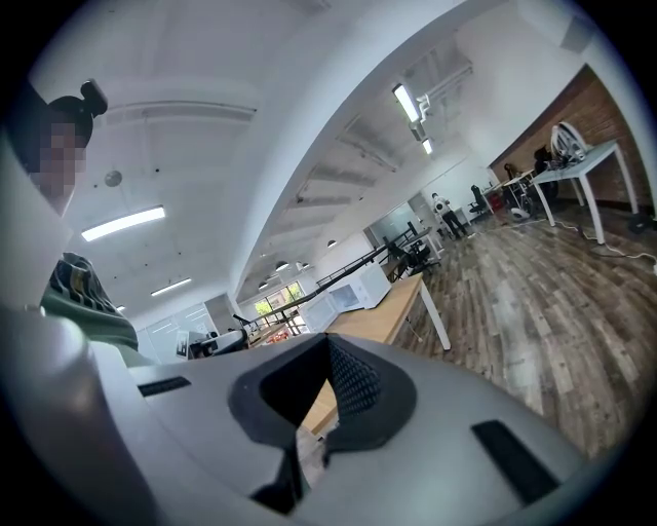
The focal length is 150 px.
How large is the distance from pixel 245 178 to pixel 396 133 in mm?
3912

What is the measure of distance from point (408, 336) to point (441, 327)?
67.3 centimetres

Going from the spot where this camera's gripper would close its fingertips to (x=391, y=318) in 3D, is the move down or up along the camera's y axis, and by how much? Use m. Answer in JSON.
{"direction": "down", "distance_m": 0.263}

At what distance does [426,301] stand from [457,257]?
2.573m

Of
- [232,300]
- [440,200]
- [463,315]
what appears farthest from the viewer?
[232,300]

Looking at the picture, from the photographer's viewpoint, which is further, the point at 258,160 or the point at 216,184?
the point at 216,184

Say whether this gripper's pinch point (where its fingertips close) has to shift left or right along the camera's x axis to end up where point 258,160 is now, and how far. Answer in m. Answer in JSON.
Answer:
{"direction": "left", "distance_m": 0.952}

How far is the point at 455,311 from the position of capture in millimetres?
1464

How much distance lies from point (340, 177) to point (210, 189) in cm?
358.8

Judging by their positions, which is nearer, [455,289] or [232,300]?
[455,289]

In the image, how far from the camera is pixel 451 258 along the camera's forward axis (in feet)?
9.674

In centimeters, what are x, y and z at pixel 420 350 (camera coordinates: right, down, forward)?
(90.6, 92.2, 130.3)

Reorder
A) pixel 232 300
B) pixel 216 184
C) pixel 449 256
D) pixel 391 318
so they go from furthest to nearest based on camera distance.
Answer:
pixel 232 300 > pixel 449 256 > pixel 216 184 > pixel 391 318

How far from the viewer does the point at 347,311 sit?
4.327ft

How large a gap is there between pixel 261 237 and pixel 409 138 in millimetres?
4928

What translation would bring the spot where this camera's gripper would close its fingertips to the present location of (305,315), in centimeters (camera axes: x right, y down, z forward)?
(-16.8, 34.4, 93.8)

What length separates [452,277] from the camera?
7.234 ft

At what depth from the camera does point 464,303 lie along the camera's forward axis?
4.795 feet

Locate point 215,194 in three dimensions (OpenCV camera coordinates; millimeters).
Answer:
(-2347, -1317, 2601)

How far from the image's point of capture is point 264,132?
1.509 meters

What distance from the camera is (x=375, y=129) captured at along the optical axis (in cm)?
294.4

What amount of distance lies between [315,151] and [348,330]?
1.498 metres

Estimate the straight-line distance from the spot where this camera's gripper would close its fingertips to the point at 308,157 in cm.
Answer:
156.4

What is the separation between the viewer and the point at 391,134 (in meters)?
3.268

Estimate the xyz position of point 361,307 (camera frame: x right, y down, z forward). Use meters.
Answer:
(0.243, 0.373, 1.153)

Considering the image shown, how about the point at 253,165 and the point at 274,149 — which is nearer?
the point at 274,149

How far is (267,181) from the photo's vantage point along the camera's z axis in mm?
1732
